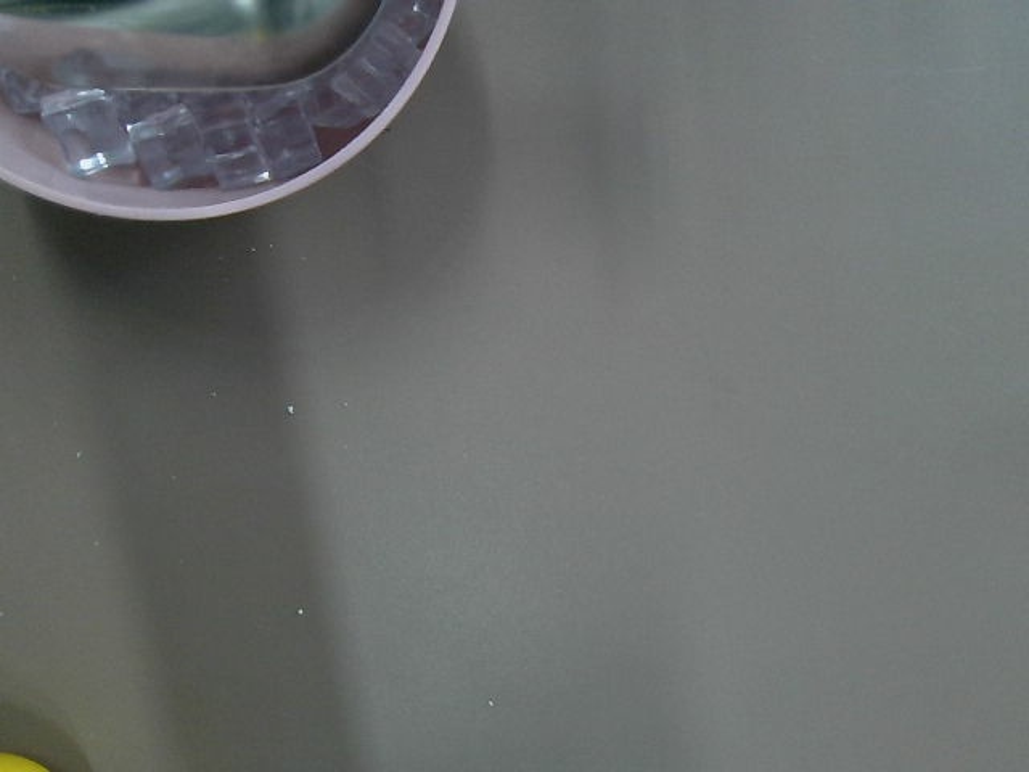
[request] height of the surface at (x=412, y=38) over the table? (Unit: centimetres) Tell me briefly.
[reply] Relative to the table, the height of the surface at (x=412, y=38) is 7.2 cm.
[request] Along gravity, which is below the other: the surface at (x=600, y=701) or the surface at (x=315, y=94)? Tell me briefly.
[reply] Of the surface at (x=600, y=701) and the surface at (x=315, y=94), the surface at (x=600, y=701) is lower.
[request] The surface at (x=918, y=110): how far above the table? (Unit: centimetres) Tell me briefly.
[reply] The surface at (x=918, y=110) is 0.0 cm above the table.
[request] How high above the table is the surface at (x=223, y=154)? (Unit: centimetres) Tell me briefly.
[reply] Measured up from the table, the surface at (x=223, y=154) is at 5.0 cm.
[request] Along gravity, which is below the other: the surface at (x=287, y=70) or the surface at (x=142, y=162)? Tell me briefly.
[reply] The one that's lower is the surface at (x=142, y=162).
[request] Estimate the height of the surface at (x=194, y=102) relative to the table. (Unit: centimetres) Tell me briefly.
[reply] Relative to the table, the height of the surface at (x=194, y=102) is 5.5 cm.
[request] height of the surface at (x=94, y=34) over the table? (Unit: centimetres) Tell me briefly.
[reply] Measured up from the table, the surface at (x=94, y=34) is at 8.0 cm.
